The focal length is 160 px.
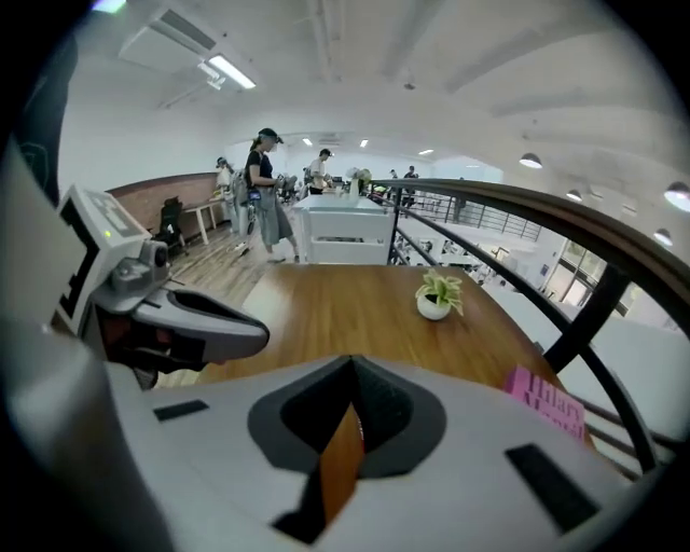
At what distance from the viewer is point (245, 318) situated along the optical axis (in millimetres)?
126

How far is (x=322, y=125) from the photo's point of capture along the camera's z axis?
9.261ft

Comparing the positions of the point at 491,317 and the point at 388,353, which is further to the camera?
the point at 491,317

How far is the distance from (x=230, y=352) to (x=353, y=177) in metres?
1.67

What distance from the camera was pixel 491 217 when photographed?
3.87 meters

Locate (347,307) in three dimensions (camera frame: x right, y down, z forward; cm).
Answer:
(-0.8, 6.5, 30.8)

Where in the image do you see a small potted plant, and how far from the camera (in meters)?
(437,297), 0.261 meters

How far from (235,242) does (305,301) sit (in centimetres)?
323.7

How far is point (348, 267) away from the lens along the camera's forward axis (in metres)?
0.44

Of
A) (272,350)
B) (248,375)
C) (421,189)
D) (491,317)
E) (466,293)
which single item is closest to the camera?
(248,375)

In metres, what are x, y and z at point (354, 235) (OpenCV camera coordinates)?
(0.010, -0.154, 0.637)

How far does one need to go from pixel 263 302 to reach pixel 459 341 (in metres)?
0.38

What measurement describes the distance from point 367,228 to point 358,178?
1.13m

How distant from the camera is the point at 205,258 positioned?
6.837 feet

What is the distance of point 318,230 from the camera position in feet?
2.04

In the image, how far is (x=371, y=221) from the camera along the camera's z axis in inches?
23.88

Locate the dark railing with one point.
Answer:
[582,248]

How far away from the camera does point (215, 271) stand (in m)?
1.81

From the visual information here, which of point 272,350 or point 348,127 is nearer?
point 272,350
